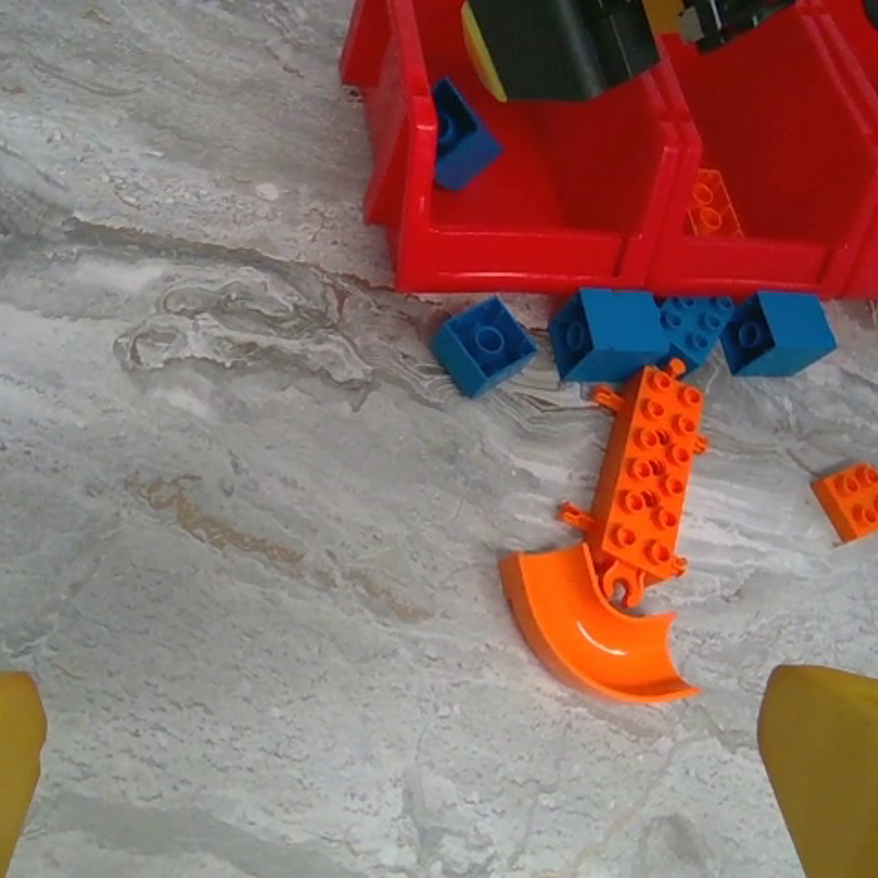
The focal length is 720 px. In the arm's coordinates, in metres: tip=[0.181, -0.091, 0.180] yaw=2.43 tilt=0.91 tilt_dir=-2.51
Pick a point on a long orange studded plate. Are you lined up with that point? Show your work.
Long orange studded plate: pixel (652, 472)
Where the gripper would land if lowered vertically: (258, 747)
Gap right in the image ≈ 0.155 m
Gap up in the image ≈ 0.108 m
Image right, in the arm's axes = (cos(yaw), sin(yaw)) = (cos(2.43), sin(2.43)) = (-0.757, 0.653)
Image up, in the arm's axes = (-sin(yaw), cos(yaw)) = (-0.653, -0.757)
Move = gap right × image right + gap up × image up = 0.155 × (-0.757, 0.653) + 0.108 × (-0.653, -0.757) = (-0.188, 0.019) m
Goal = tip + move = (0.181, -0.091) + (-0.188, 0.019) = (-0.007, -0.072) m
Length of the move = √((-0.188)² + 0.019²) = 0.189 m
Lined up (within 0.02 m)? 0.189 ≥ 0.02, so no
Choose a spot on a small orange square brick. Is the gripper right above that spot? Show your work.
Small orange square brick: pixel (855, 500)
Where the gripper would land if lowered vertically: (258, 747)
Gap right in the image ≈ 0.276 m
Gap up in the image ≈ 0.111 m
Image right, in the arm's axes = (cos(yaw), sin(yaw)) = (cos(2.43), sin(2.43)) = (-0.757, 0.653)
Image up, in the arm's axes = (-sin(yaw), cos(yaw)) = (-0.653, -0.757)
Move = gap right × image right + gap up × image up = 0.276 × (-0.757, 0.653) + 0.111 × (-0.653, -0.757) = (-0.281, 0.096) m
Goal = tip + move = (0.181, -0.091) + (-0.281, 0.096) = (-0.100, 0.005) m
Length of the move = √((-0.281)² + 0.096²) = 0.297 m
Lined up (within 0.02 m)? 0.297 ≥ 0.02, so no
